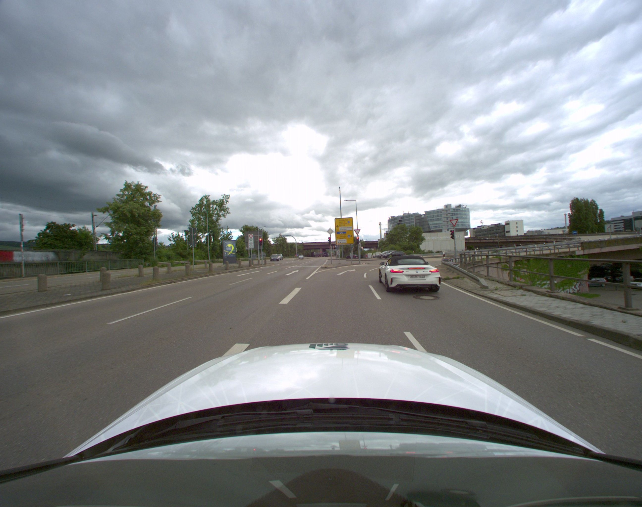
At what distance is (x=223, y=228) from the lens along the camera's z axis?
53110 mm

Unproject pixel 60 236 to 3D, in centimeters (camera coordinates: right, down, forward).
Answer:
(-4015, -239, 3632)

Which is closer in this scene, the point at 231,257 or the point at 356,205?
the point at 231,257

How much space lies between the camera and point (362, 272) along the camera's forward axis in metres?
17.0

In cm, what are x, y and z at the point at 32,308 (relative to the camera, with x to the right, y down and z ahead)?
(-828, 156, 678)

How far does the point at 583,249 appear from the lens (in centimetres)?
3266

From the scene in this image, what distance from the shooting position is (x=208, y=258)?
4680 centimetres

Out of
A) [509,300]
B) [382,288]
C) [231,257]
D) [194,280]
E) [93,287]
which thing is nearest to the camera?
[509,300]

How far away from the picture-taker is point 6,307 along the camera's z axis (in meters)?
6.72

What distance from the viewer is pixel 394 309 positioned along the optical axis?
6.30 meters

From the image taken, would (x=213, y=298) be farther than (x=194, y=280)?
No

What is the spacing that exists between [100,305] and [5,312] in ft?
6.04

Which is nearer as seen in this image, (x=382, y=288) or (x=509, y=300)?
(x=509, y=300)

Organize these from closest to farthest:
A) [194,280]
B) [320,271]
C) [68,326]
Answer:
[68,326] < [194,280] < [320,271]

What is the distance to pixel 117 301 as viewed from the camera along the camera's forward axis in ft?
25.5

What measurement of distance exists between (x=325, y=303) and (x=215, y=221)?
4707 centimetres

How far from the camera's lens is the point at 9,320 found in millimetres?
5694

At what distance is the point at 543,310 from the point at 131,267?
34.7 metres

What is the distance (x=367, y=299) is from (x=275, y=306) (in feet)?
9.44

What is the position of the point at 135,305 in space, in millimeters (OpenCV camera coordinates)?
(-5613, 1571, 7102)

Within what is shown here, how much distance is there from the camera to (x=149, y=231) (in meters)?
30.4

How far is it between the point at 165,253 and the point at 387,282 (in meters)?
35.2

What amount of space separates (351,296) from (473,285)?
4.99m
